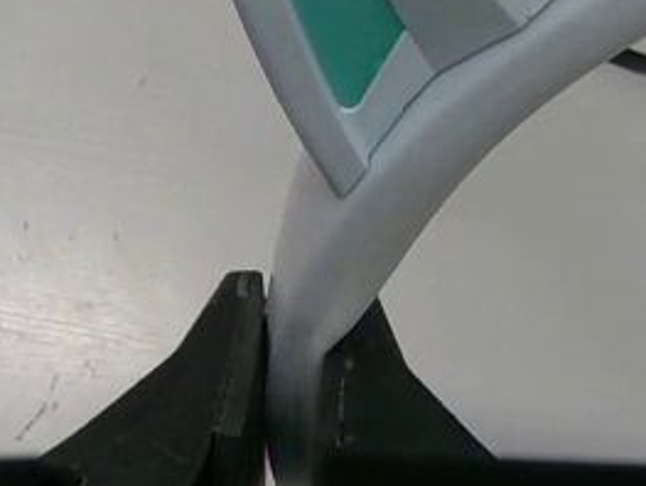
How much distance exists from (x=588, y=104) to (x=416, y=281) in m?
0.18

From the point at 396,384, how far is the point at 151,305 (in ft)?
1.57

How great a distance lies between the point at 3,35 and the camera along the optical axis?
0.58 metres

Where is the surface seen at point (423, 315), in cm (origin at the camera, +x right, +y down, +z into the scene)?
(6.2, 4.4, 59.8)

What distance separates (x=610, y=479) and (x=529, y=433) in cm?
58.5

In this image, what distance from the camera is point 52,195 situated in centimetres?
56.5

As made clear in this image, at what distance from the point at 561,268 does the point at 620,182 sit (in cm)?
7.5

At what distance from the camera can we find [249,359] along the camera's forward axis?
10.6 centimetres

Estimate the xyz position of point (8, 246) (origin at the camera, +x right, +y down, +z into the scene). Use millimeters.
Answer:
(-179, 2, 555)

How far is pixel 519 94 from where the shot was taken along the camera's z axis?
0.291 ft

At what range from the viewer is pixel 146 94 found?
1.925ft

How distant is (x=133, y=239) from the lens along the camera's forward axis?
0.57 metres

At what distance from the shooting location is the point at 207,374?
10.1 centimetres

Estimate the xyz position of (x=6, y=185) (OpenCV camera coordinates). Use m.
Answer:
(-0.183, -0.034, 0.560)

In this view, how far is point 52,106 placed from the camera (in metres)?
0.57

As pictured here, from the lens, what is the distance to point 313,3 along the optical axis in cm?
8.8
